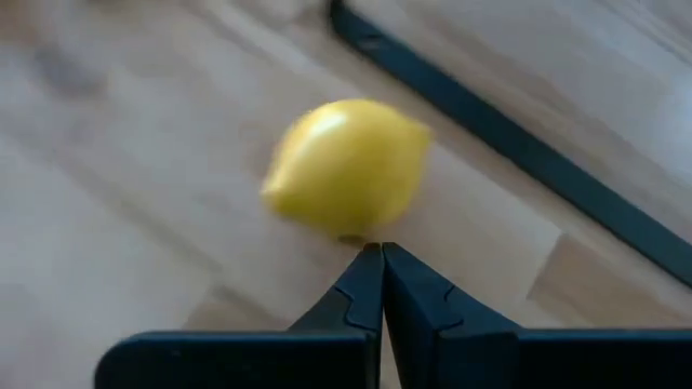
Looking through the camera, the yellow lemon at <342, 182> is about 10.1 cm away.
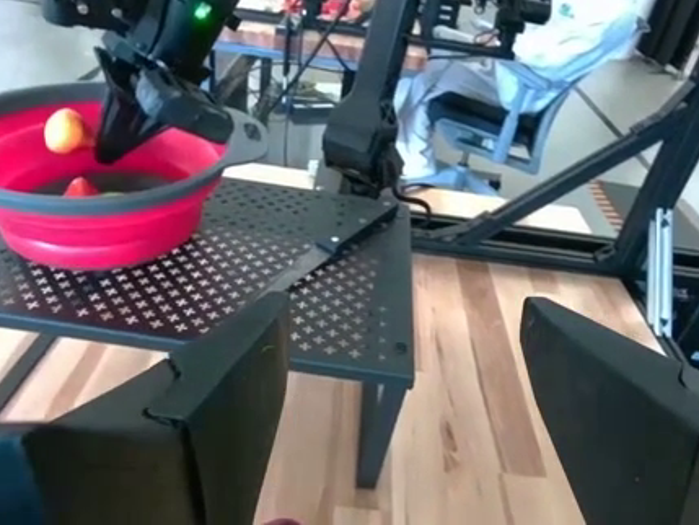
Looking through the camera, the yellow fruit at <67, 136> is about 40.8 cm away.
